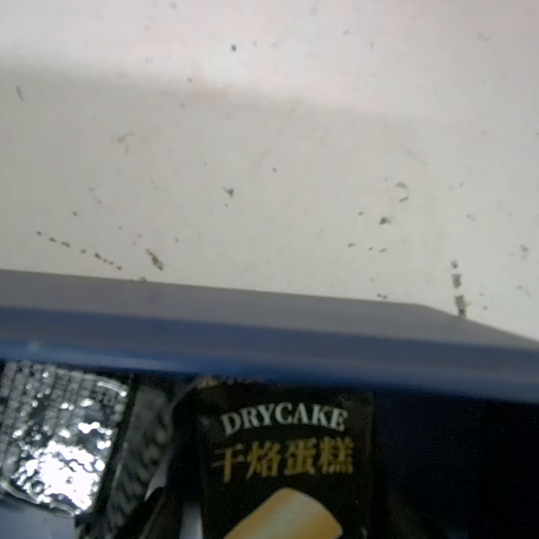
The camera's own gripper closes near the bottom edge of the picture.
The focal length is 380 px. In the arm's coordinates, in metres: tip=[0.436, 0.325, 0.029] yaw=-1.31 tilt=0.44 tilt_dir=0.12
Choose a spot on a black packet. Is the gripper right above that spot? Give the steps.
Black packet: at (285, 462)
Where the gripper would land: (276, 507)
Offset right in the image: about 0.001 m
Offset up in the image: about 0.018 m
Image right, in the arm's axes = (cos(yaw), sin(yaw)) = (cos(-1.31), sin(-1.31)) = (0.258, -0.966)
Image up, in the arm's axes = (-sin(yaw), cos(yaw)) = (0.966, 0.258)
Move = offset right * image right + offset up * image up = 0.001 * (0.258, -0.966) + 0.018 * (0.966, 0.258) = (0.018, 0.004) m
New position = tip + move = (0.436, 0.325) + (0.018, 0.004) = (0.454, 0.329) m
Distance to move = sqrt(0.018^2 + 0.004^2) = 0.018 m
Lined up (within 0.02 m)? 0.018 < 0.02, so yes
